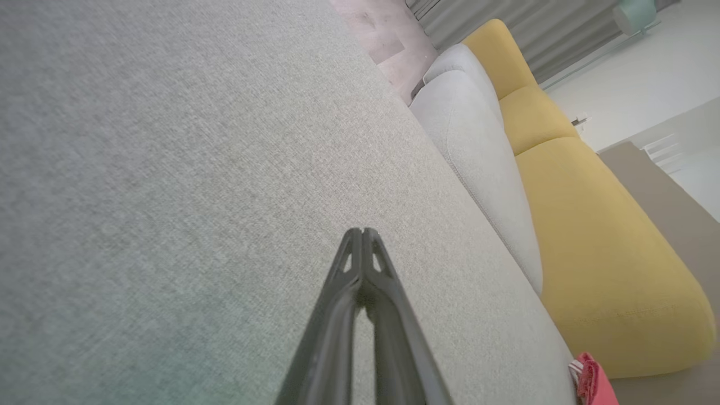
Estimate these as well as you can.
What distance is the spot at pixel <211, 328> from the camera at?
I'd say 11.5 cm.
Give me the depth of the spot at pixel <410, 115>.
It's roughly 38.0 cm from the lens.
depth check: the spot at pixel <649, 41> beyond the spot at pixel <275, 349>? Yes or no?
yes
